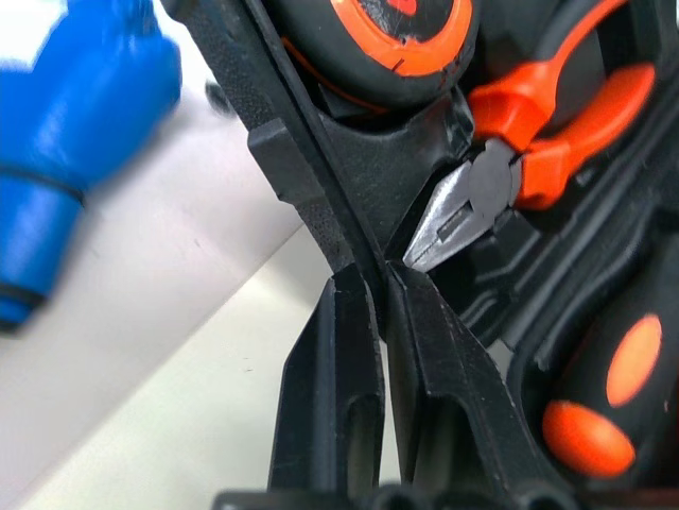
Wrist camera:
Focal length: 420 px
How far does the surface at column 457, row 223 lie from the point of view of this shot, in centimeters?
Estimated at 12.4 cm.
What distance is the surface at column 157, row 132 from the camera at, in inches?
Depth: 7.8 in.
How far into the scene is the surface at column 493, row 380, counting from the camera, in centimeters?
Depth: 6.4 cm.
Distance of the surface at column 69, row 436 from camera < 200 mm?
Yes.
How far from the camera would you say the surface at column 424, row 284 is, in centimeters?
The camera is 8.6 cm from the surface at column 424, row 284.
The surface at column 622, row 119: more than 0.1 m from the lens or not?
Yes.
